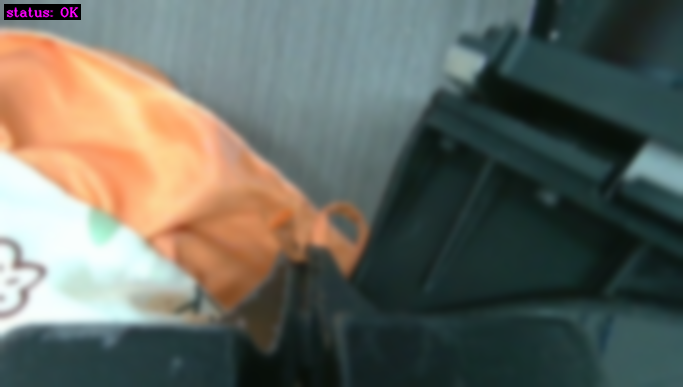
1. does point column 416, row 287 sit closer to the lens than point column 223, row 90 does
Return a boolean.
True
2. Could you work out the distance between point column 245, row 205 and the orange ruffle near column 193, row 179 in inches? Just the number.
0.8
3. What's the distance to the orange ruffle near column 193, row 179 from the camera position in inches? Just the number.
6.2
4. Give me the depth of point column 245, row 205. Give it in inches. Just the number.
6.4
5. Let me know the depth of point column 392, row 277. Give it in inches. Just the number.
5.6
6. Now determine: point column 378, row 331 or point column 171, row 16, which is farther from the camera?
point column 171, row 16
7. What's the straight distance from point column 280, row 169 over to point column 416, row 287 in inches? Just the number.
4.8
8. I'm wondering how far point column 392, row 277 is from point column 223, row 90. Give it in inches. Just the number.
6.0
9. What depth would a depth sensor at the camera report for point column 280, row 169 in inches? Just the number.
9.3
